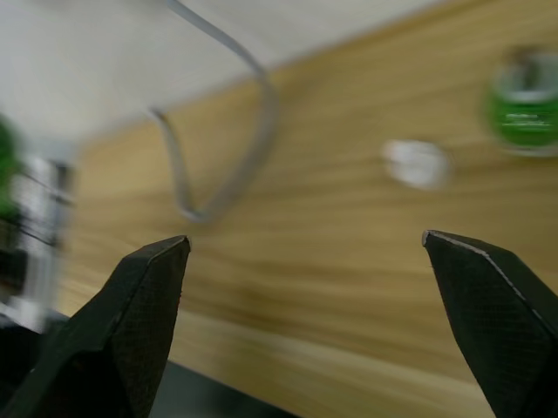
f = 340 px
Question: The small white domed plastic cap seen at <417, 163> width (millimetres)? Leave out the unit.
Answer: 29

Question: How long is the small white domed plastic cap seen at <417, 163> in actual size (millimetres)? Leave out the unit.
Answer: 41

Question: What's the z-distance of the green bottle seen at <524, 95> from the camera (millimetres)? Leave out the unit.
Answer: 161

Question: I want to know how far the small white domed plastic cap seen at <417, 163> is from the green bottle seen at <524, 95>. In millimetres, please. Leave out the unit.
Answer: 63

